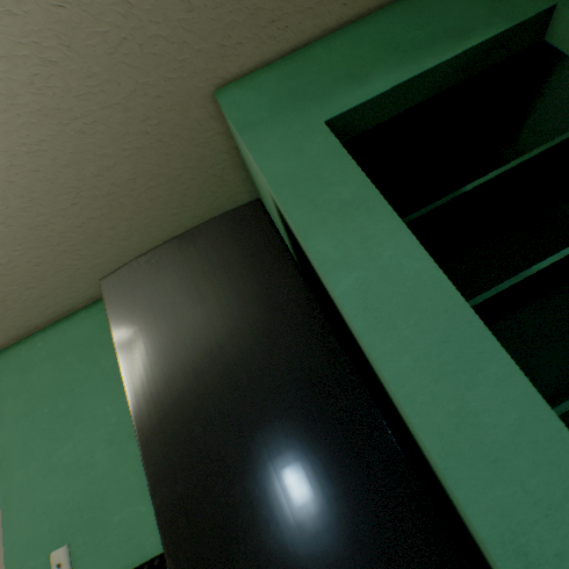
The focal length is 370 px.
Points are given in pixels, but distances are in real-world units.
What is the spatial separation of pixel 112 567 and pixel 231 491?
3.38 feet

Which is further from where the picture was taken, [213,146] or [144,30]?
[213,146]

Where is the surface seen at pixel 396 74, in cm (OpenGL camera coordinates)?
(38, 71, -126)

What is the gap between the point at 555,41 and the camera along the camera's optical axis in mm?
1296

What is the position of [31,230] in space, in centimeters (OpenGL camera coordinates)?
(-102, 22, -159)

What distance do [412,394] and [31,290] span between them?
1.82 m

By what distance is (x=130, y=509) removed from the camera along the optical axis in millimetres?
1551

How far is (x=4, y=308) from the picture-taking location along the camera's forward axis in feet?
6.08

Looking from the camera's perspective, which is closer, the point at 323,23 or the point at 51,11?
the point at 51,11

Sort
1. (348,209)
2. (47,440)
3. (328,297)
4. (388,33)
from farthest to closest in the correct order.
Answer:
(47,440) → (388,33) → (328,297) → (348,209)

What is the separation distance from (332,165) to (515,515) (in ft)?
3.20

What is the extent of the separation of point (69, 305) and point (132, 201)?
29.7 inches

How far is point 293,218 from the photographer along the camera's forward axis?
1.09 m

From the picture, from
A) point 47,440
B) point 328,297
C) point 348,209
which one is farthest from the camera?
point 47,440

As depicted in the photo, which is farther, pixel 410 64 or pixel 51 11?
pixel 410 64

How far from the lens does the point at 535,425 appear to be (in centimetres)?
72

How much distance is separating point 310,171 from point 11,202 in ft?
3.74

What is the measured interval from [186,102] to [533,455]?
1.51 m

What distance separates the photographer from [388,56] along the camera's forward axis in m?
1.31

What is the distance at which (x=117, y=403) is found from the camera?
5.83 ft

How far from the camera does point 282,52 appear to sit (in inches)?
55.8

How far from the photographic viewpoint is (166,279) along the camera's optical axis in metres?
1.18

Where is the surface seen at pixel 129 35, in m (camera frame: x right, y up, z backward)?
(-0.47, 0.76, -1.19)
